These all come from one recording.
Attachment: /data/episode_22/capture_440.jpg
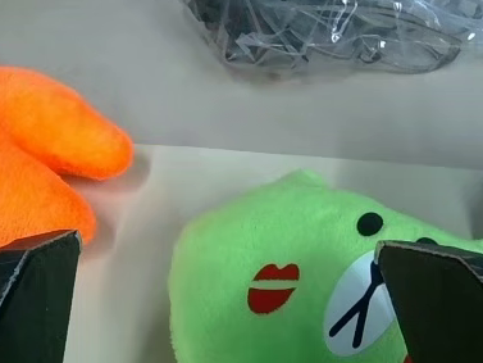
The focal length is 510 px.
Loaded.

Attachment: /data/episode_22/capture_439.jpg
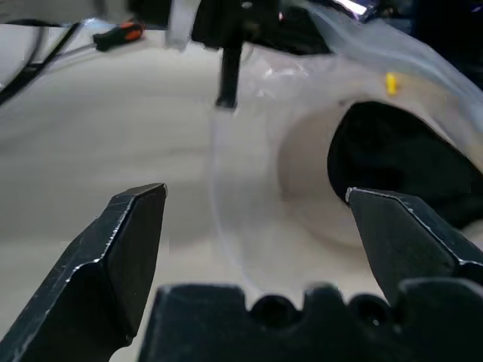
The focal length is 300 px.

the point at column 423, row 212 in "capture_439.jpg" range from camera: 7.2 centimeters
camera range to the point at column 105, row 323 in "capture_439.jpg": 6.3 centimeters
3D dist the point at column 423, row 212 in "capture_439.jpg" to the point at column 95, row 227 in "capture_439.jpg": 7.7 centimeters
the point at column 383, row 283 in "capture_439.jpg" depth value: 8.3 centimeters
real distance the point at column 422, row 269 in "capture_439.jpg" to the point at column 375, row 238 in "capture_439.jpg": 2.1 centimeters
